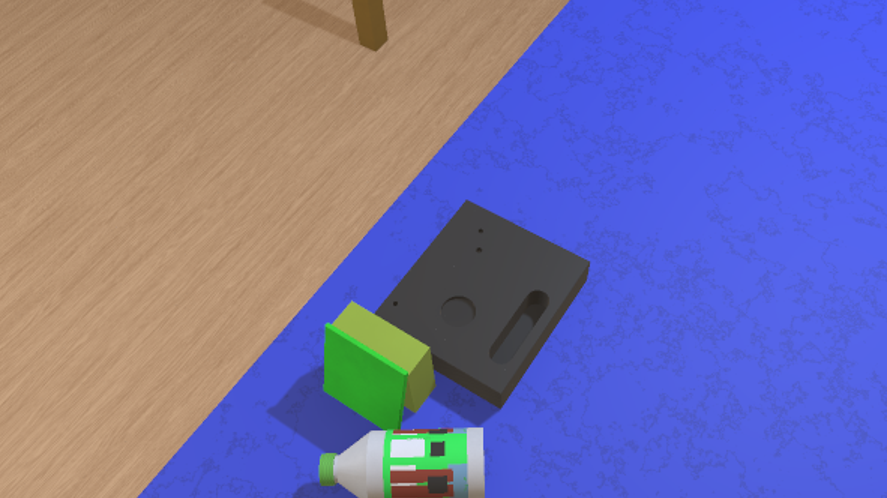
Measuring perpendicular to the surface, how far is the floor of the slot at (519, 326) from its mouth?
3 centimeters
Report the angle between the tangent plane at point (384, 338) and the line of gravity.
90 deg
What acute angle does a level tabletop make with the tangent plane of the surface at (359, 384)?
73 deg
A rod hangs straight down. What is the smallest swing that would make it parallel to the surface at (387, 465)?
74 deg
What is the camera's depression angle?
56 deg
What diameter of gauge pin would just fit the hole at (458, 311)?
4 centimeters
